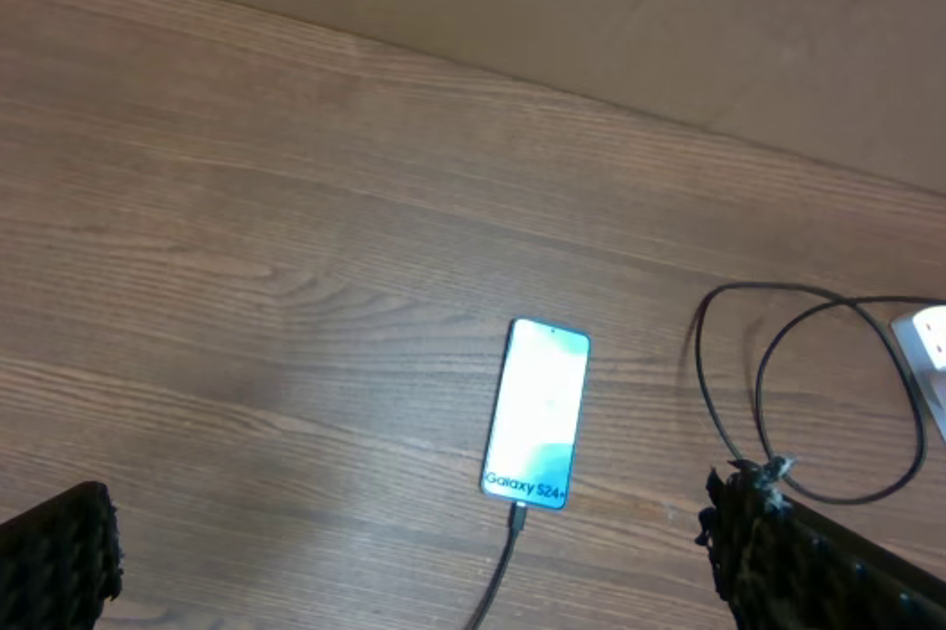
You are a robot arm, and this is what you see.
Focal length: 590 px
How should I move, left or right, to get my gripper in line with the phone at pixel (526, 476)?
Should be right.
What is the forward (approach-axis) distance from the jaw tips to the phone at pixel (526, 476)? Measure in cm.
Looks like 31.4 cm.
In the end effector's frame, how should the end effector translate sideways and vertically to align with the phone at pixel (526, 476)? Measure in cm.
Move the gripper 11.0 cm to the right and 27.7 cm down.
